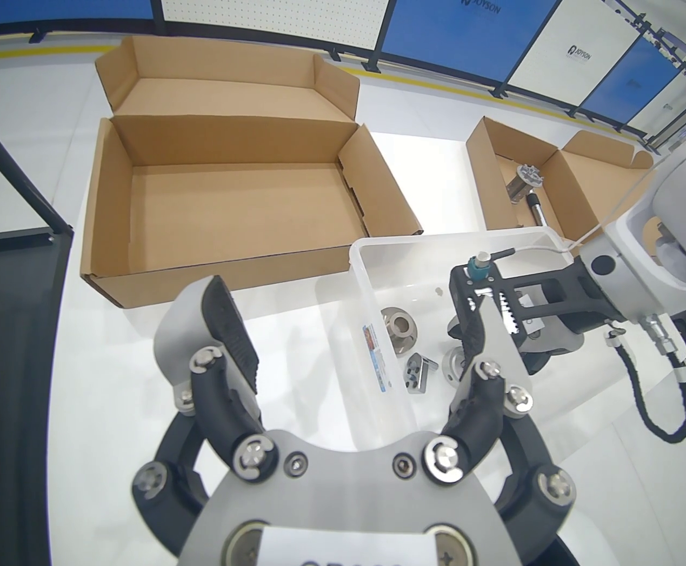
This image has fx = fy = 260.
- Compute the depth of the point at column 81, row 29 in camera coordinates. In cm, please.
- 112.1 centimeters
- Compute the depth of the point at column 381, row 43 in camera coordinates. In cm, please.
- 165.4 centimeters
- Compute the depth of the point at column 485, row 344 in camera coordinates. In cm, please.
- 9.3 centimeters
